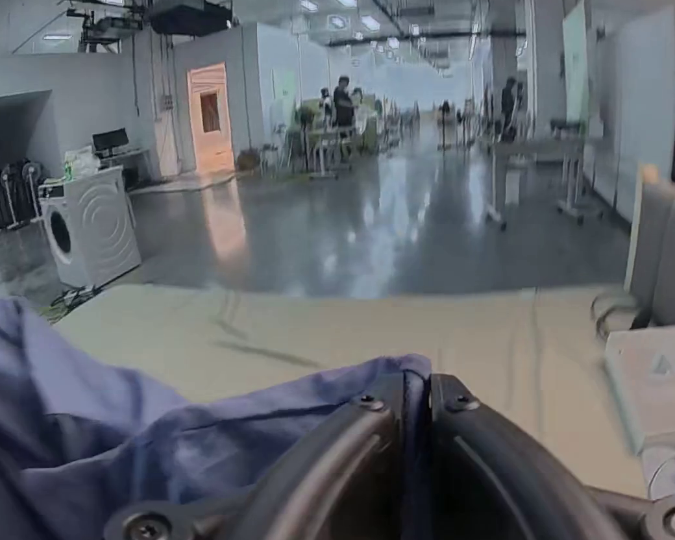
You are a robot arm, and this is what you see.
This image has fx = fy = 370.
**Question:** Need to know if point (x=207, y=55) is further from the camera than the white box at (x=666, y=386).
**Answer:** Yep

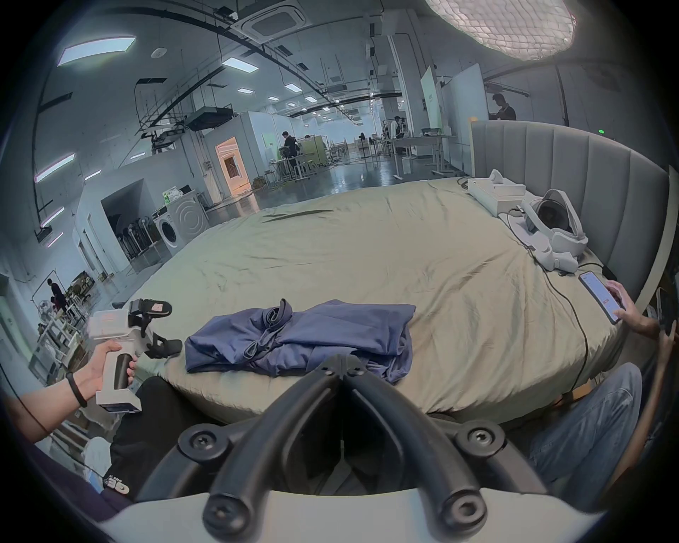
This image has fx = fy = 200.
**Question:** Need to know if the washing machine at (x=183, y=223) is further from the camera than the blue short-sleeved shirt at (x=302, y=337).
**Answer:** Yep

